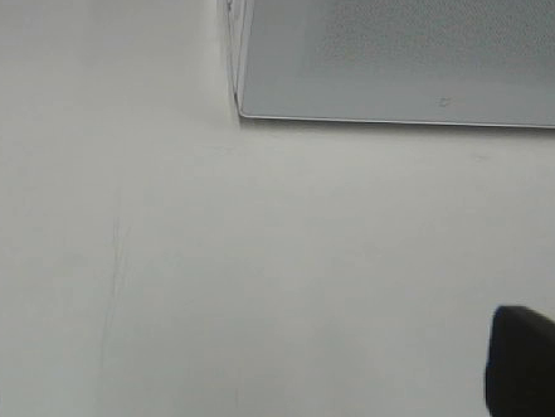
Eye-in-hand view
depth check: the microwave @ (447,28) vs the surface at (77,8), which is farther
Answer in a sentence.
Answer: It's the surface at (77,8).
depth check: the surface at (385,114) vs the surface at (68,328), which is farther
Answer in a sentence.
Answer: It's the surface at (385,114).
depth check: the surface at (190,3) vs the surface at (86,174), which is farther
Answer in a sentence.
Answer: It's the surface at (190,3).
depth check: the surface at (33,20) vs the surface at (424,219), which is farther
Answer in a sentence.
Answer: It's the surface at (33,20).
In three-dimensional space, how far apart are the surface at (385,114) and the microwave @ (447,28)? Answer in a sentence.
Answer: That's roughly 8.7 centimetres.
